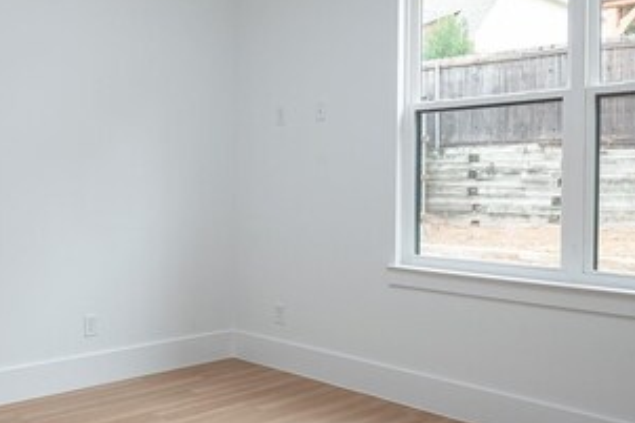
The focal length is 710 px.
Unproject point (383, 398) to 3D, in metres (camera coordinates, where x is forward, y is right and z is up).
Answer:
(4.03, 0.33, -1.02)

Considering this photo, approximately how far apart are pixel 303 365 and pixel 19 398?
1702 mm

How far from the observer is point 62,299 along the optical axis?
381 centimetres

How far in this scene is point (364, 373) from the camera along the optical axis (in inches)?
163

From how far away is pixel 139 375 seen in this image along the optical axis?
4.20m

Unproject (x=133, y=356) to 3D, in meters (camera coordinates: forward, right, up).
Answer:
(4.18, -1.11, -0.88)

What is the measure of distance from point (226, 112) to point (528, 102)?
1954mm

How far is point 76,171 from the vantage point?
3864 millimetres

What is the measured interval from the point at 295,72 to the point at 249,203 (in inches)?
36.0

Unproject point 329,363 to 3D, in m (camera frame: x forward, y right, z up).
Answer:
(4.31, 0.05, -0.89)

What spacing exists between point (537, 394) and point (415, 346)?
2.14 feet

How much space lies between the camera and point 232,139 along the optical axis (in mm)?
4809

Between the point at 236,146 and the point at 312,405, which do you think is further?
the point at 236,146

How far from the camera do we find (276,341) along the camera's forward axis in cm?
458

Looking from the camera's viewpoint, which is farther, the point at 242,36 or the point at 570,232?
the point at 242,36

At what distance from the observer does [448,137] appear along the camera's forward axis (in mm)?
3950

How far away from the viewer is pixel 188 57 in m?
4.49

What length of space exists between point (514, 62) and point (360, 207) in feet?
3.57

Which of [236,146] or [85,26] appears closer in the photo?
[85,26]

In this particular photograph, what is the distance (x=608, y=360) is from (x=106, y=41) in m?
3.00

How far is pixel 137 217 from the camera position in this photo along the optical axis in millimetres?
4211
